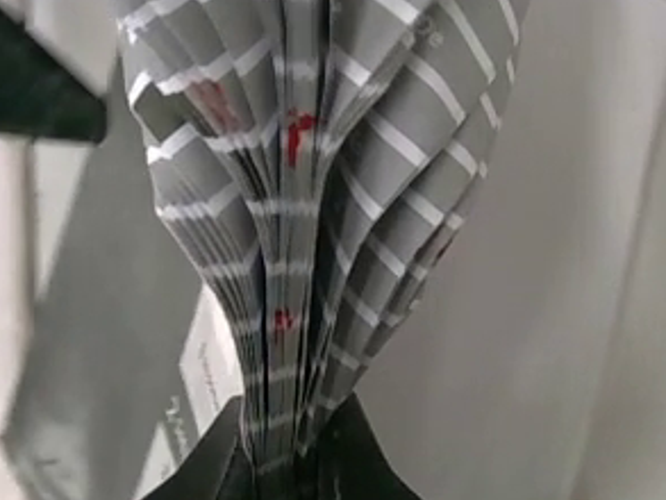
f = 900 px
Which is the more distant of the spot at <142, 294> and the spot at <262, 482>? the spot at <142, 294>
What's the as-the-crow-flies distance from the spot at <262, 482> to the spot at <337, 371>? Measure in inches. 0.7 inches
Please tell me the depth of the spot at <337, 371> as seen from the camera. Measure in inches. 4.6 inches
